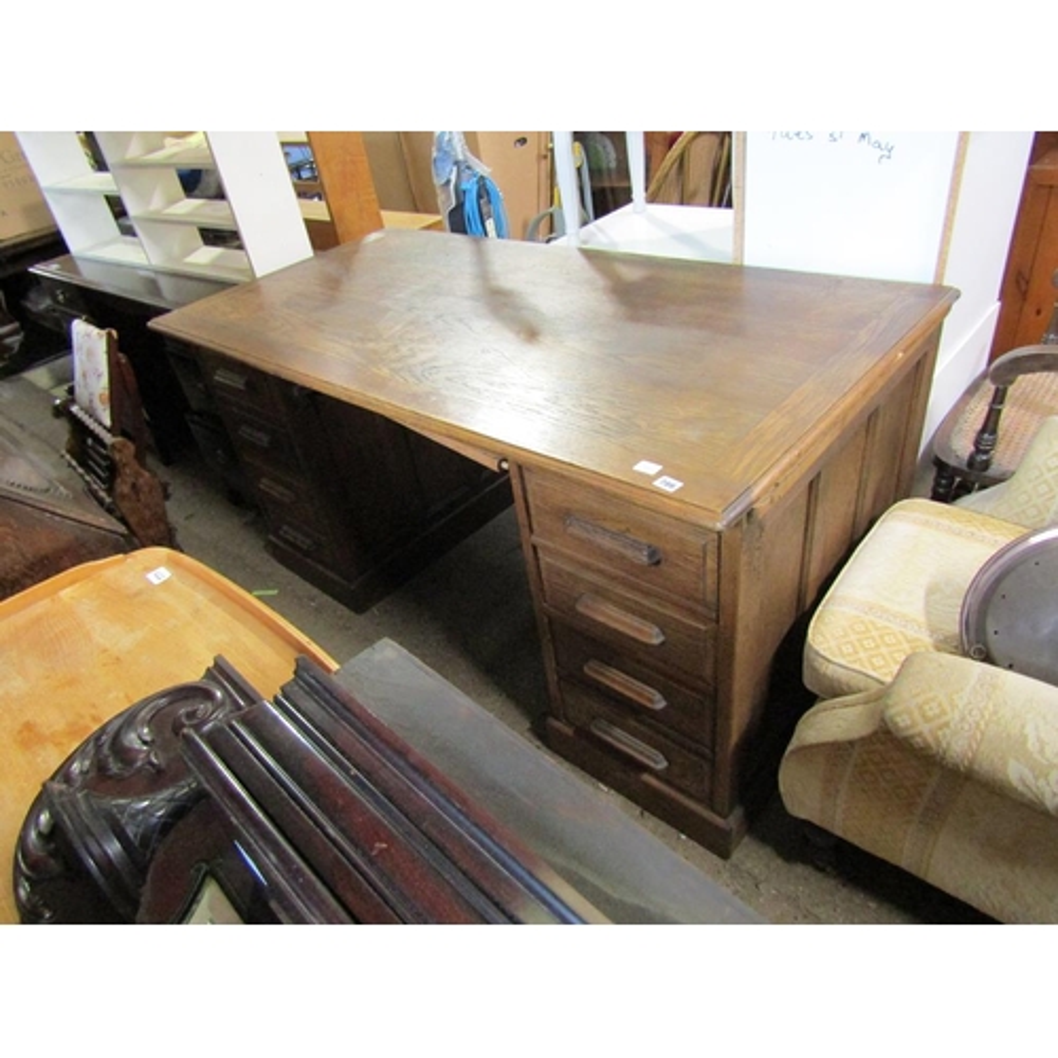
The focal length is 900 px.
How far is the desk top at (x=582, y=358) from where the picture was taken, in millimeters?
1707 millimeters
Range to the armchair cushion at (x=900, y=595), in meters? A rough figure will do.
1.65 meters
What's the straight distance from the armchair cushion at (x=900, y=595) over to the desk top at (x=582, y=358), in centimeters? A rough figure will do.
73 centimeters
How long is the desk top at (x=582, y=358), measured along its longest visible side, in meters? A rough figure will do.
1.42 meters
